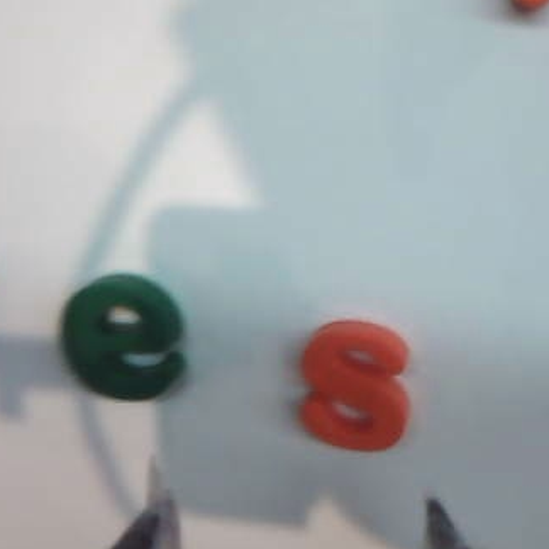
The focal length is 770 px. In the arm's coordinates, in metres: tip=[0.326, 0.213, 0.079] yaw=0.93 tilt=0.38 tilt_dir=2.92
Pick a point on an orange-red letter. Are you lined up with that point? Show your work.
Orange-red letter: at (356, 405)
Where the gripper would land: (361, 374)
Error right in the image ≈ -0.001 m
Error up in the image ≈ -0.007 m
Image right, in the arm's axes = (cos(yaw), sin(yaw)) = (cos(0.93), sin(0.93)) = (0.598, 0.802)
Image up, in the arm's axes = (-sin(yaw), cos(yaw)) = (-0.802, 0.598)
Move = error right × image right + error up × image up = -0.001 × (0.598, 0.802) + (-0.007) × (-0.802, 0.598) = (0.005, -0.005) m
New position = tip + move = (0.326, 0.213) + (0.005, -0.005) = (0.331, 0.208) m
Distance to move = √(0.005² + (-0.005)²) = 0.007 m
Lined up (within 0.02 m)? 0.007 < 0.02, so yes
